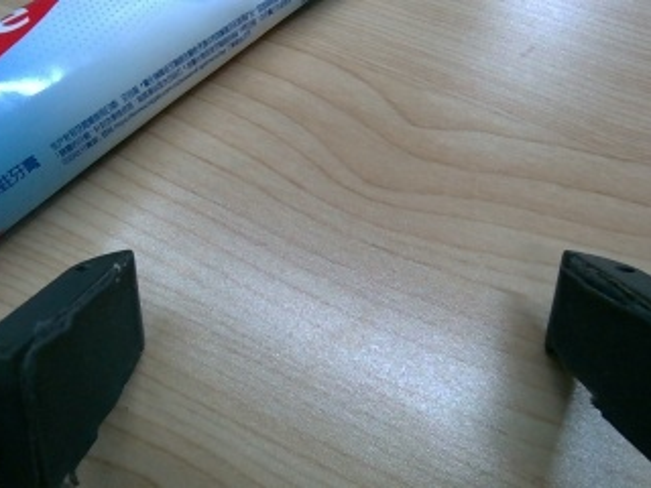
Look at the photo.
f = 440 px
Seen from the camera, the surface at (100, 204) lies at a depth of 11.4 cm.
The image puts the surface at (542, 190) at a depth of 12.1 cm.
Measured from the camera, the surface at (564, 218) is 11.7 cm away.
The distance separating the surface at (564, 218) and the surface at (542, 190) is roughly 1.0 cm.
